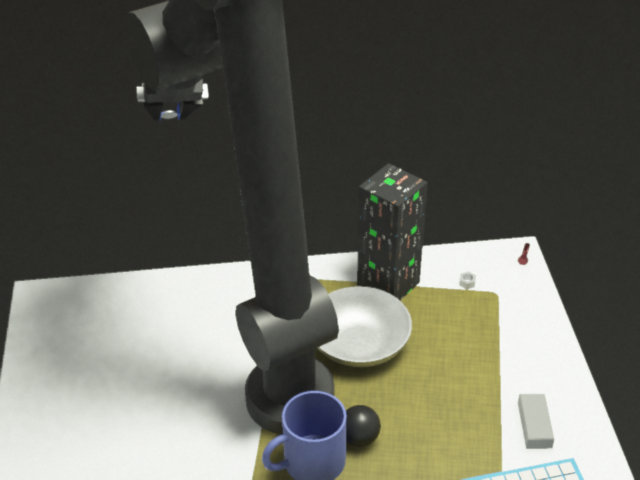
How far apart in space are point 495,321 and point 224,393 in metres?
0.43

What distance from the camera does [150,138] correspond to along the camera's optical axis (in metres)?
3.19

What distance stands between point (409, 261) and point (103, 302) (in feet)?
1.60

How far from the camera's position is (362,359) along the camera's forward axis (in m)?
1.55

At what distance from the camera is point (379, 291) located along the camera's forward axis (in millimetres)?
1603

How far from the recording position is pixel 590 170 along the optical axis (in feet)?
10.01

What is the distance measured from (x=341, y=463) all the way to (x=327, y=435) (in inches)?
2.39

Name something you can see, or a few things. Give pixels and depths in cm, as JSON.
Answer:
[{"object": "ball", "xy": [362, 425], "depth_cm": 140.1}, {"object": "box", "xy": [391, 231], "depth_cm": 154.0}]

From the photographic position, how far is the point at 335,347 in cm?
156.9

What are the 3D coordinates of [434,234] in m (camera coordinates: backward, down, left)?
(-2.846, -0.015, -0.312)

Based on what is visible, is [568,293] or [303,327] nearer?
[303,327]

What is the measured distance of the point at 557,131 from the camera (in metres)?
3.19

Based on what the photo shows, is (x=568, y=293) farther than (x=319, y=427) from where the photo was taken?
Yes

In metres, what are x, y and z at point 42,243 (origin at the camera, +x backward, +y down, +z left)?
(-2.834, 0.010, 0.754)

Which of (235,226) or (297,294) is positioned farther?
(235,226)

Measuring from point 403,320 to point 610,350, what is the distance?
1.12 m

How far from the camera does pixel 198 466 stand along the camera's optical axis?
141.7 centimetres

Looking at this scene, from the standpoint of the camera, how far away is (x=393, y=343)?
1566mm
